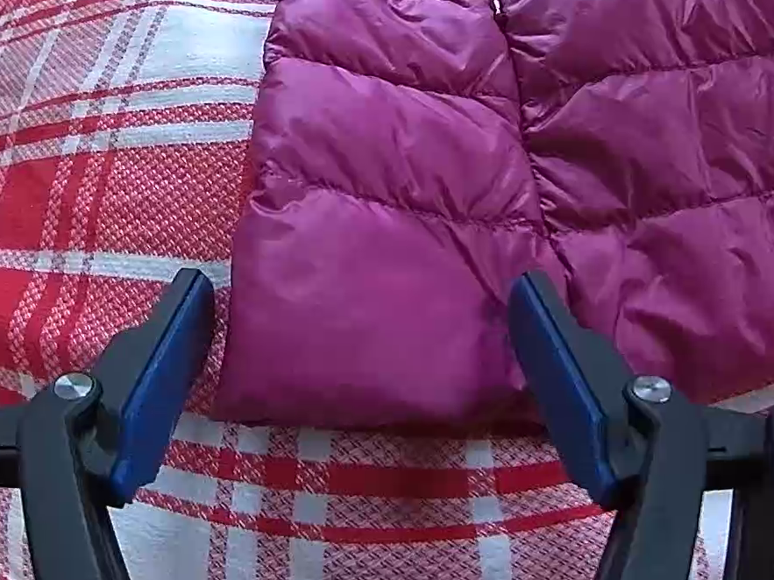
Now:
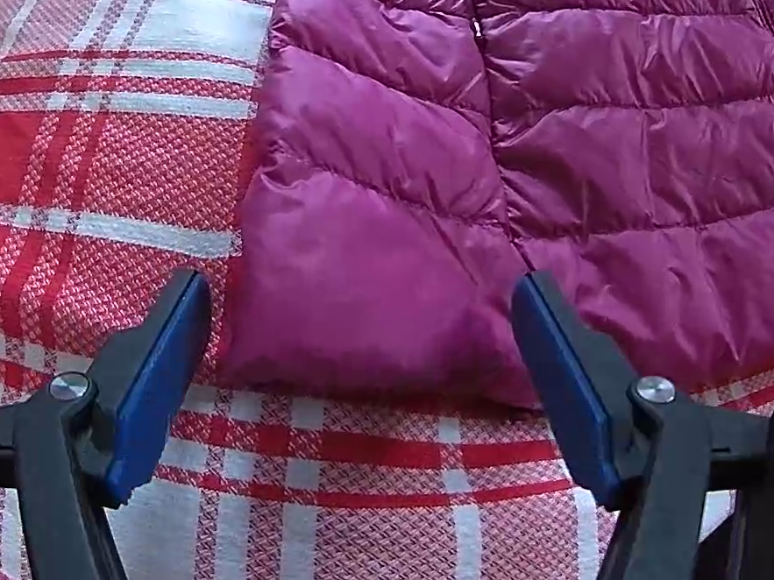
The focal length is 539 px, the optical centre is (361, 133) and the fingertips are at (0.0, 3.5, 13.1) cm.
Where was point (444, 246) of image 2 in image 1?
[459, 256]
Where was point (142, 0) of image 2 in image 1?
[146, 32]
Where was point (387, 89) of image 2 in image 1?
[397, 88]
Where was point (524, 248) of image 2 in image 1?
[561, 245]
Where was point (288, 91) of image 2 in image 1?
[281, 106]
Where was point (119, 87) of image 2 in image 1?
[125, 123]
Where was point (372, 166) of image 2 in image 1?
[374, 177]
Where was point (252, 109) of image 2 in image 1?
[252, 128]
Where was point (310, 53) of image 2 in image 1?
[308, 61]
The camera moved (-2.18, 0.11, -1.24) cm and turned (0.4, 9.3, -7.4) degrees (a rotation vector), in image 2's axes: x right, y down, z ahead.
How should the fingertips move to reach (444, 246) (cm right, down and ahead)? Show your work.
Match in image 1: (459, 256)
Lens distortion: small
Without the rotation = (459, 256) rotated by (-0.4, -9.3, 7.4) degrees = (354, 264)
Parallax in x = 354 - 444 = -90 px
Pixels from centre = 354 - 361 = -7 px
Depth = (focal length * move right - pixels from centre * move ahead) / parallax = (539 * (-2.18) - (-7) * (-1.24)) / (-90) = (-1175.02 - 8.68) / (-90) = -1183.7 / (-90) = 13.2 cm
Right of the camera = (x - centre x) * depth / focal length = (444 - 361) * 13.2 / 539 = 2.0 cm
Down from the camera = (y - centre y) * depth / focal length = (246 - 133) * 13.2 / 539 = 2.8 cm
Offset = (right, down, depth) - fingertips = (2.0, 2.8, 13.2) - (0.0, 3.5, 13.1) = (2.0, -0.7, 0.1) cm
If I closed now, would that point be between the fingertips? maybe
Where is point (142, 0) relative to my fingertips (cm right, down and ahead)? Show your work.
Match in image 1: (146, 32)
Lens distortion: large, but it mostly cancels out here
Without the rotation = (146, 32) rotated by (-0.4, -9.3, 7.4) degrees = (54, -7)
Parallax in x = 54 - 142 = -88 px
Pixels from centre = 54 - 361 = -307 px
Depth = (focal length * move right - pixels from centre * move ahead) / parallax = (539 * (-2.18) - (-307) * (-1.24)) / (-88) = (-1175.02 - 380.68) / (-88) = -1555.7 / (-88) = 17.7 cm
Right of the camera ~ -7.8 cm
Down from the camera ~ -4.8 cm
Offset = (right, down, depth) - fingertips = (-7.8, -4.8, 17.7) - (0.0, 3.5, 13.1) = (-7.8, -8.3, 4.6) cm
If I closed now, would that point be between the fingertips? no
